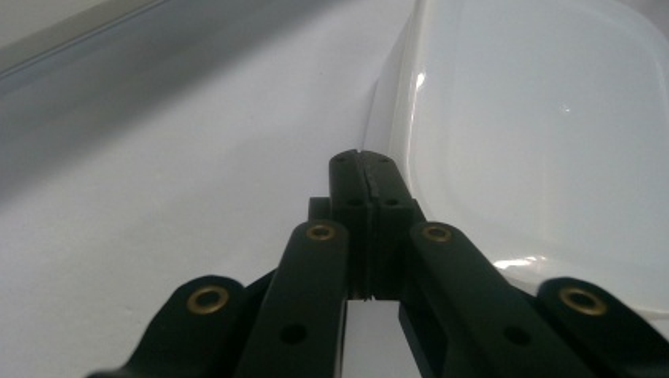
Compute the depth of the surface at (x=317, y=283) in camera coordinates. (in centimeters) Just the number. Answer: 6.2
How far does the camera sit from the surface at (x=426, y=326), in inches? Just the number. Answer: 2.8
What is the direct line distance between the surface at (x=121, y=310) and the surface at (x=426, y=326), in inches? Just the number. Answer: 4.3
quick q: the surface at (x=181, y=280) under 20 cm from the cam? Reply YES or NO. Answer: YES
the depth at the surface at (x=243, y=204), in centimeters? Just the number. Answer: 14.5
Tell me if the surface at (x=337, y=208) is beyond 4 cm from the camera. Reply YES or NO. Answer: YES
